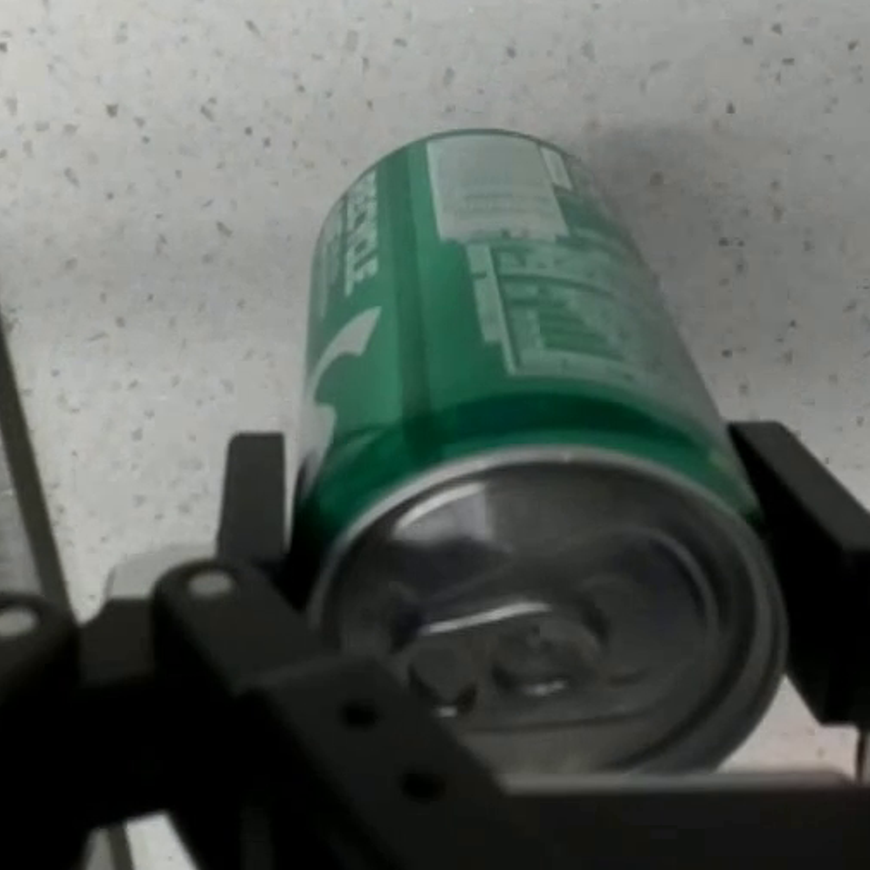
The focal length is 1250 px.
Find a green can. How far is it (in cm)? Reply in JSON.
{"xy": [528, 540], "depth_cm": 13.7}
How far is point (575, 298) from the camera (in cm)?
15.6
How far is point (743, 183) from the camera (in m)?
0.280
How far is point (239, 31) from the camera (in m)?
0.272
